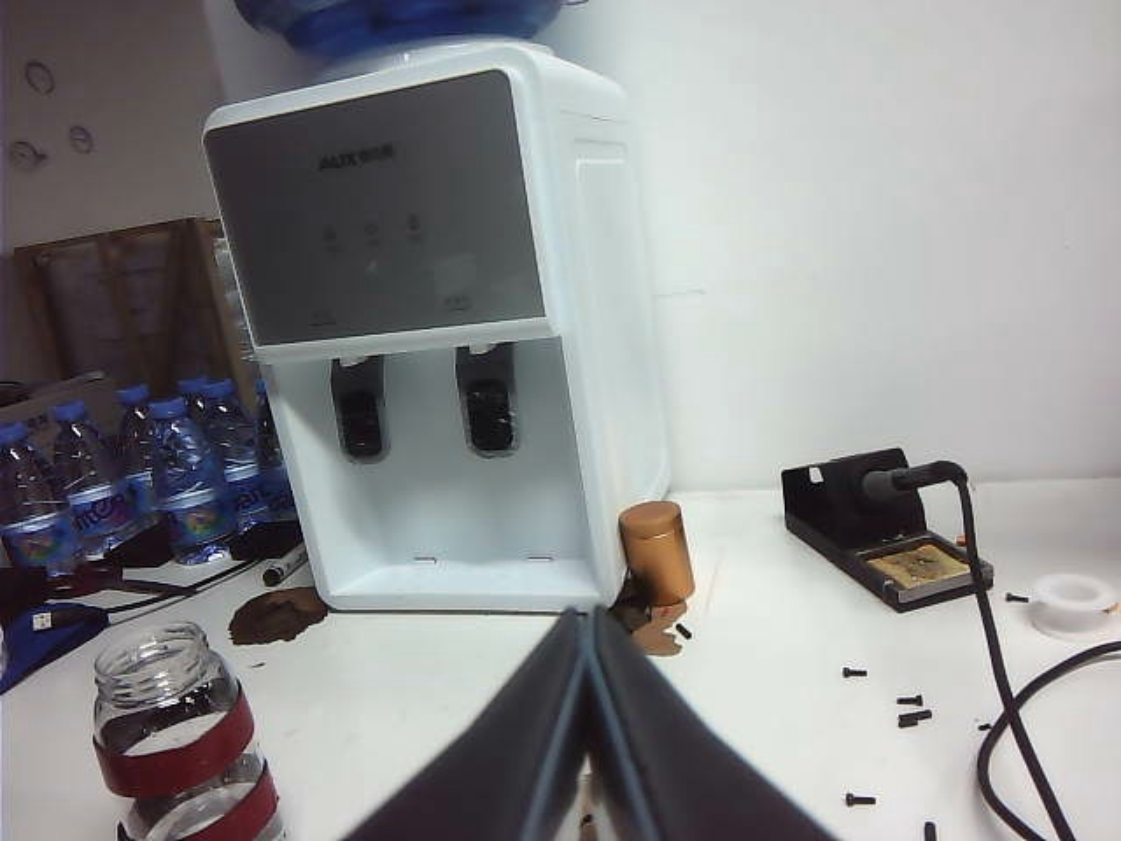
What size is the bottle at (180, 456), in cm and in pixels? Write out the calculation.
Physical size ≈ 16.3 cm
Edge pixels: (166, 400), (208, 559)
Apparent size = √((208 − 166)² + (559 − 400)²) = 164 px
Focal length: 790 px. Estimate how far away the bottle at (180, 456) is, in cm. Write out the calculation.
Depth = focal length × physical size / apparent size = 790 × 16.3 / 164 = 78.5 cm
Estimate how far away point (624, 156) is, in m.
0.675
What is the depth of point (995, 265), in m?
0.677
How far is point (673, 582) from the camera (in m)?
0.577
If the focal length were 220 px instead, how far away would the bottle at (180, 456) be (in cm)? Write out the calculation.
Depth = focal length × physical size / apparent size = 220 × 16.3 / 164 = 21.9 cm
